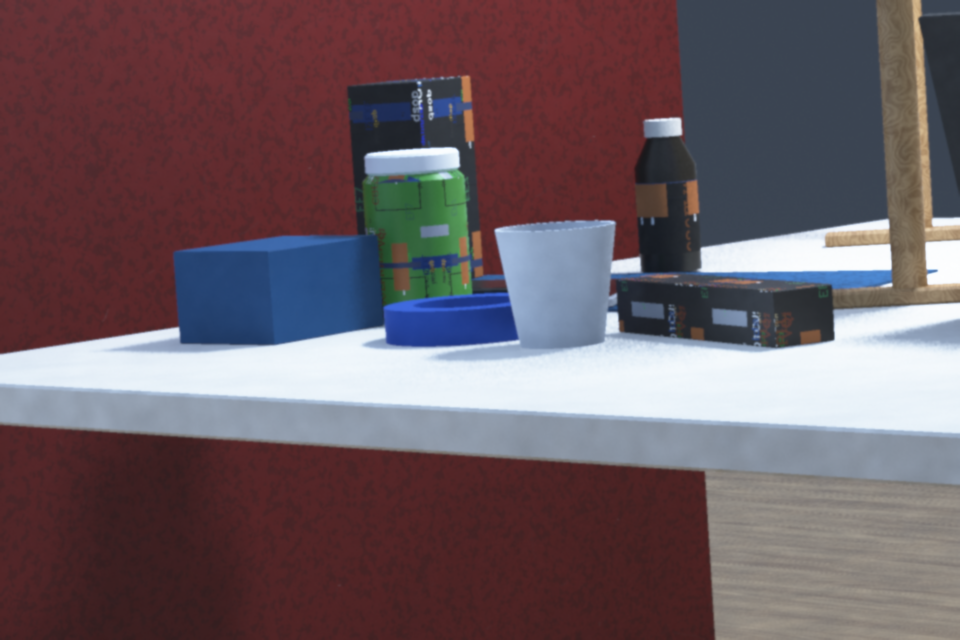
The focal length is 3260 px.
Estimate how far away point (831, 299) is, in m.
2.058
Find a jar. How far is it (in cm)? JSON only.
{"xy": [418, 223], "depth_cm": 234.5}
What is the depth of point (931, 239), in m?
2.783
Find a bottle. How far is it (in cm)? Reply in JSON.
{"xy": [667, 201], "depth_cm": 262.0}
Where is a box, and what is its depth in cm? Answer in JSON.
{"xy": [726, 309], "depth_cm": 208.5}
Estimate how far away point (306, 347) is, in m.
2.246
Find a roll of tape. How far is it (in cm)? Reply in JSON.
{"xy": [451, 321], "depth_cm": 218.6}
